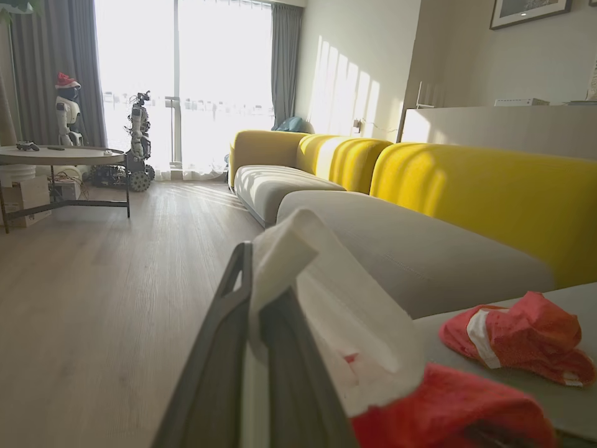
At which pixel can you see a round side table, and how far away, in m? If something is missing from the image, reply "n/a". [53, 156], 1.63 metres
